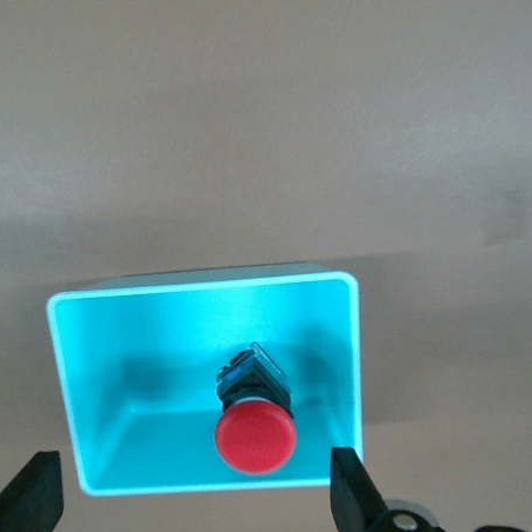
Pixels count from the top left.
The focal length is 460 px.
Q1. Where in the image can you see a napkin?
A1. This image doesn't seem to have a napkin in it.

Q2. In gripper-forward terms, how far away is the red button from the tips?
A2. 4.9 centimeters.

